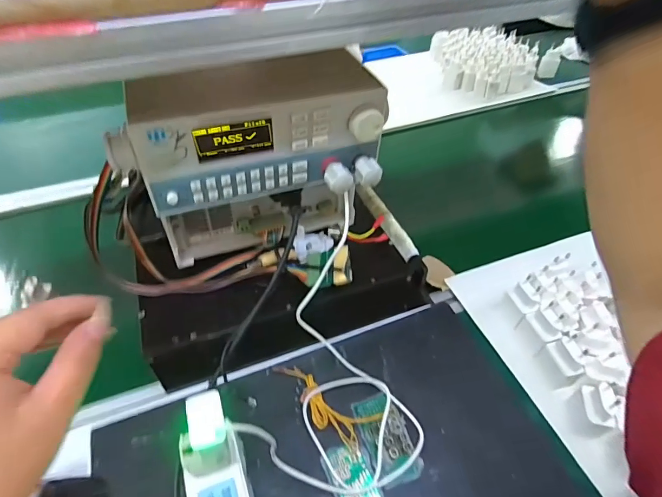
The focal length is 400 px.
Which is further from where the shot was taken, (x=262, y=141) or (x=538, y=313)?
(x=538, y=313)

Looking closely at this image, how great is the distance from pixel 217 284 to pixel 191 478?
184 mm

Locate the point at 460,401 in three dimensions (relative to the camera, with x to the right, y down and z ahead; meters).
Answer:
(0.143, 0.169, 0.449)

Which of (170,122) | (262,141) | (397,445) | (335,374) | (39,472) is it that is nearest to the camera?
(39,472)

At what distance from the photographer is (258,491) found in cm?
38.8

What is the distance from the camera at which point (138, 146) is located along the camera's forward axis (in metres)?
0.292

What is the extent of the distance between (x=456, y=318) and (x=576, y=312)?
0.133 metres

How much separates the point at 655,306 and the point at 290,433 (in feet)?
1.110

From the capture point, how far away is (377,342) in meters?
0.494

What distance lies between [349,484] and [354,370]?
0.115m

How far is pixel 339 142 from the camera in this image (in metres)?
0.355

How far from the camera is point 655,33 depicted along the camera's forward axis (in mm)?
180

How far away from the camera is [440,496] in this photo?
0.392 meters

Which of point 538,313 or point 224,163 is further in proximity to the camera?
point 538,313

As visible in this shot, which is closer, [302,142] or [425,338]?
[302,142]

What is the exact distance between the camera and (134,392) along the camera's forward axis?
49.0cm

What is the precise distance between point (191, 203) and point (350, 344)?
0.258m

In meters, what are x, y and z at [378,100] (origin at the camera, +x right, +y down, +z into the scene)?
(0.042, -0.130, 0.348)

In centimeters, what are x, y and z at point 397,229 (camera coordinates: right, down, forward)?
(9.5, -2.8, 57.1)

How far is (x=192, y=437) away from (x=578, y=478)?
37.9 centimetres

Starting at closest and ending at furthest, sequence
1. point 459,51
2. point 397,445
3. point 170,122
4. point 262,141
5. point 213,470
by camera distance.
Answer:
point 170,122, point 262,141, point 213,470, point 397,445, point 459,51

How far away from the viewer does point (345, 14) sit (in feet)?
0.813

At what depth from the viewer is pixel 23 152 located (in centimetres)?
185.8
